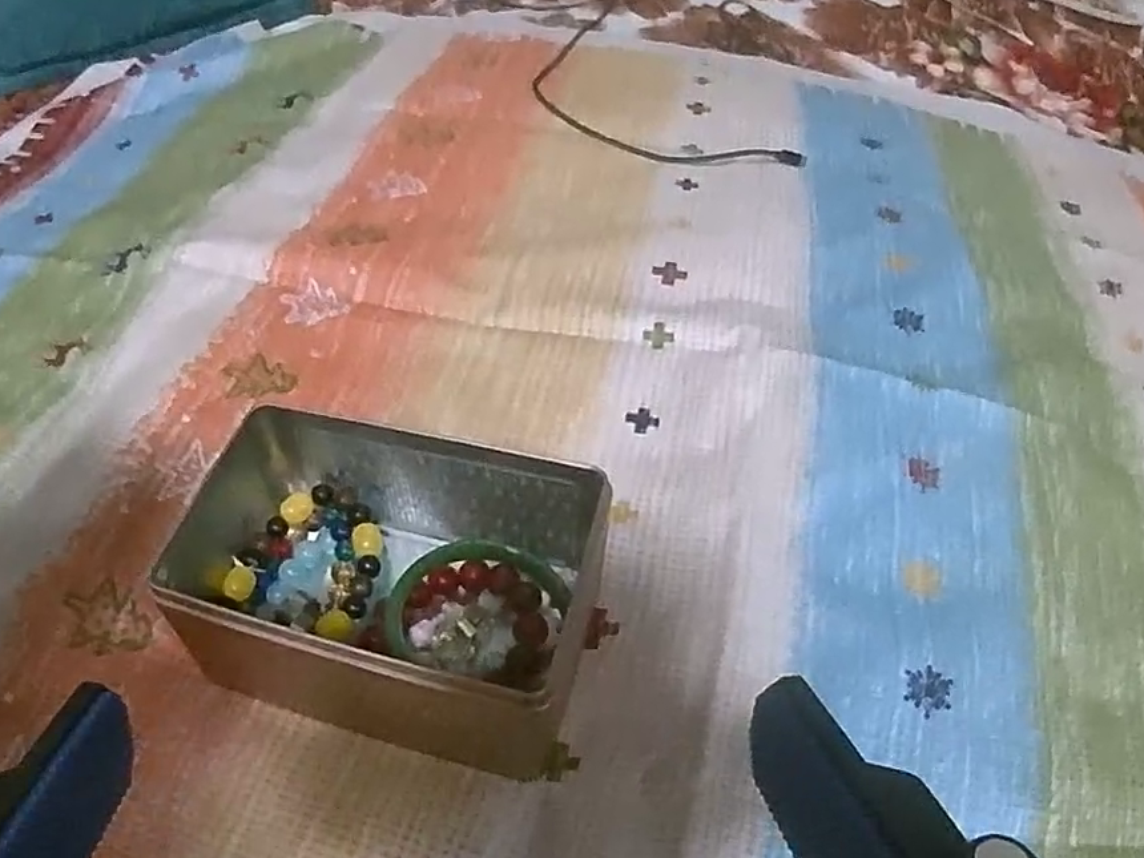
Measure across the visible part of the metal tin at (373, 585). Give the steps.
Real size: about 10.9 cm
Edges: (340, 725), (411, 432)
Size in pixels = sqrt((411 - 340)^2 + (725 - 432)^2) = 301 px
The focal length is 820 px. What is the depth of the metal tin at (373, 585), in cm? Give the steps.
Depth = focal length * real size / size in pixels = 820 * 10.9 / 301 = 29.7 cm
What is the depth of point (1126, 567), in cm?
30.0
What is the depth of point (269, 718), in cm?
29.4
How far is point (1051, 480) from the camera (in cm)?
33.5
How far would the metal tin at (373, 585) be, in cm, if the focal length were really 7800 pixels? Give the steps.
Depth = focal length * real size / size in pixels = 7800 * 10.9 / 301 = 282.5 cm
